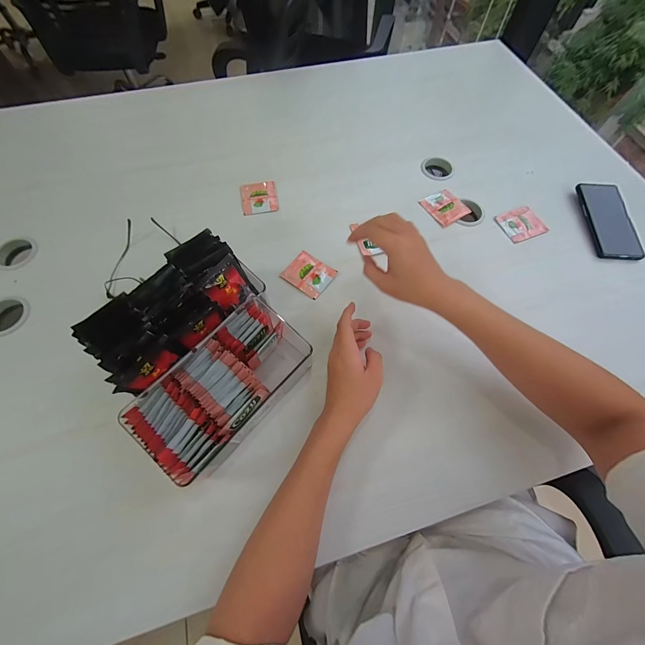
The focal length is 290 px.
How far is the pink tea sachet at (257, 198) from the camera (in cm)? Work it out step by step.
Opposite edges: (241, 201), (277, 195)
Physical span ≈ 7.0 cm
Span in pixels = √((277 − 241)² + (201 − 195)²) = 36 px
Depth = focal length × physical span ÷ span in pixels = 290 × 7.0 ÷ 36 = 56.4 cm
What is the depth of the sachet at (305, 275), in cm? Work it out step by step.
Opposite edges: (291, 262), (326, 287)
Physical span ≈ 7.3 cm
Span in pixels = √((326 − 291)² + (287 − 262)²) = 43 px
Depth = focal length × physical span ÷ span in pixels = 290 × 7.3 ÷ 43 = 49.2 cm
